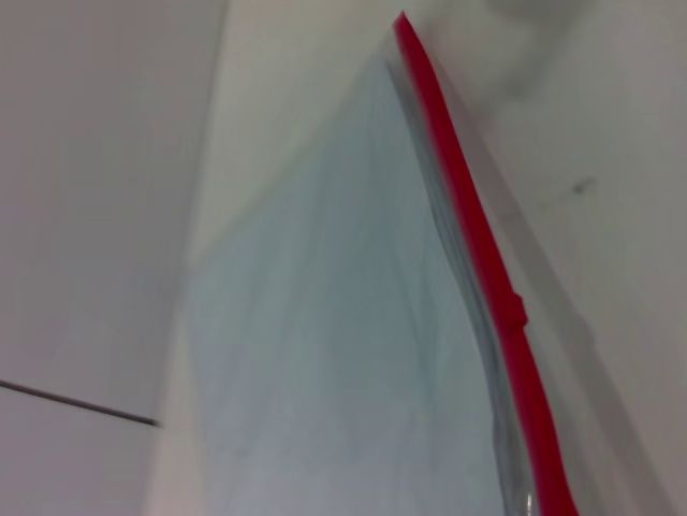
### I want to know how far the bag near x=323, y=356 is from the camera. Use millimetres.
~319 millimetres

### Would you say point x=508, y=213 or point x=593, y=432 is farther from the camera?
point x=508, y=213

